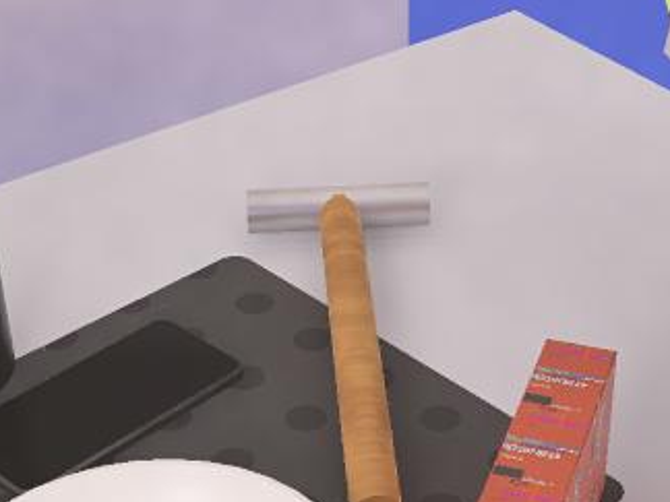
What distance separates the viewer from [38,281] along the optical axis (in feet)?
3.220

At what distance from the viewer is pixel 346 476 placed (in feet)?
2.651

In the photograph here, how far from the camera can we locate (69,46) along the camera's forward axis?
1239 millimetres

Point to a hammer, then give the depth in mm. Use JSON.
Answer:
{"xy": [352, 321], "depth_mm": 897}

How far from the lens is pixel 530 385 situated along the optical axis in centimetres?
74.9
